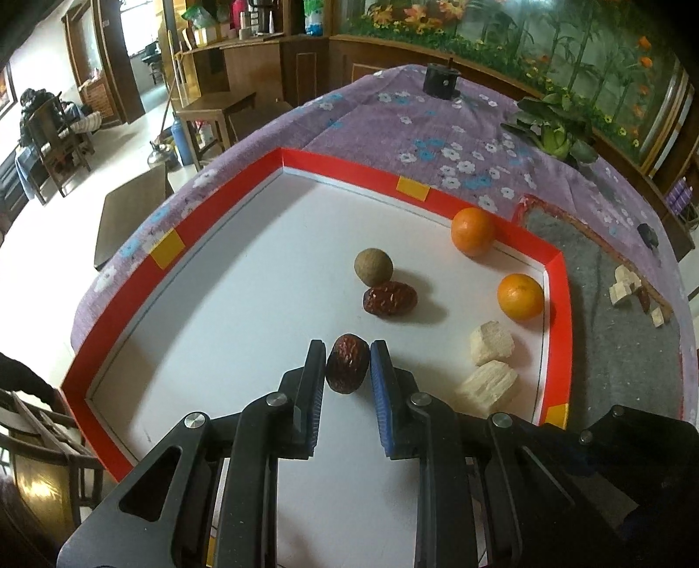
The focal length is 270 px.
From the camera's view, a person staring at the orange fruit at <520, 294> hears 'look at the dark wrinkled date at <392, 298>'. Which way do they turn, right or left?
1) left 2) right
1
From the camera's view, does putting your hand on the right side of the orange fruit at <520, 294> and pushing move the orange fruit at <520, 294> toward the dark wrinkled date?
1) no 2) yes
2
